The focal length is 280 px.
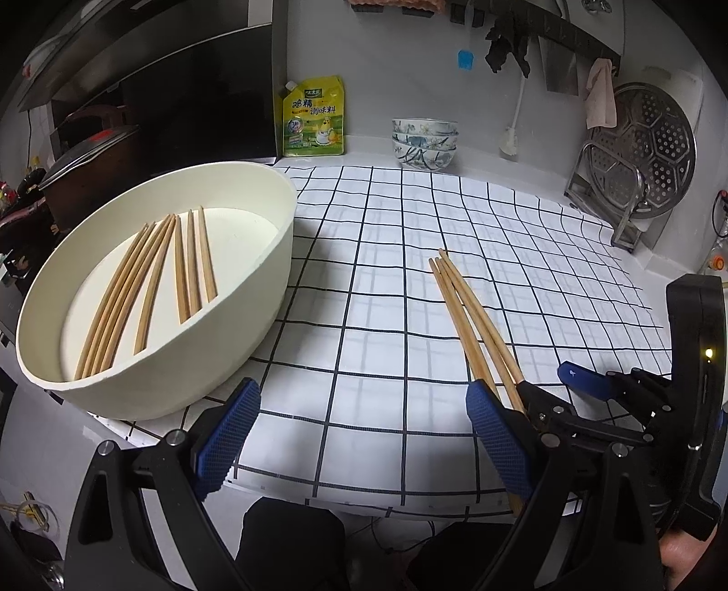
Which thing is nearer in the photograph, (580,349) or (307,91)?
(580,349)

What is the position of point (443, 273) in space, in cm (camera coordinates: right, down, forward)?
(7.7, -3.0, 26.0)

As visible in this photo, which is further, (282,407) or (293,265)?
(293,265)

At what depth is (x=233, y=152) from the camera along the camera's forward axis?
1.535 feet

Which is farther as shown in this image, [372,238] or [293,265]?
[372,238]

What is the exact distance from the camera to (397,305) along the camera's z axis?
0.232 meters

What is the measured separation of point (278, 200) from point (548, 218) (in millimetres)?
415

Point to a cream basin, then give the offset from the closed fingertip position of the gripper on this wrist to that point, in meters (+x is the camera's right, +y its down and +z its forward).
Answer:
(273, 282), offset (-0.055, -0.048, 0.033)

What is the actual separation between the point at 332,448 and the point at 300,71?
627mm

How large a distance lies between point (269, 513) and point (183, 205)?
41.0cm

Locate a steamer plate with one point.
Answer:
(646, 153)

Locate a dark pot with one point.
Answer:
(87, 159)

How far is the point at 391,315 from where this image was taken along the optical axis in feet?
0.735

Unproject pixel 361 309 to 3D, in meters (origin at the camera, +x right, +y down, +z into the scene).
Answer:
(-0.002, 0.003, 0.227)

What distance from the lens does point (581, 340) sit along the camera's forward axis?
0.215 metres

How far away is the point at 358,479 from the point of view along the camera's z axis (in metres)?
0.133

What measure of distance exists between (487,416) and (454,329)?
0.426 feet

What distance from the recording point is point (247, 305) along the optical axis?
14.0 cm

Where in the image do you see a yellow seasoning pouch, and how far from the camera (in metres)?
(314, 118), 0.466 metres

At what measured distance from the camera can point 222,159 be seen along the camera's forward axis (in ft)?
1.574

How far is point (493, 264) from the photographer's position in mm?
284
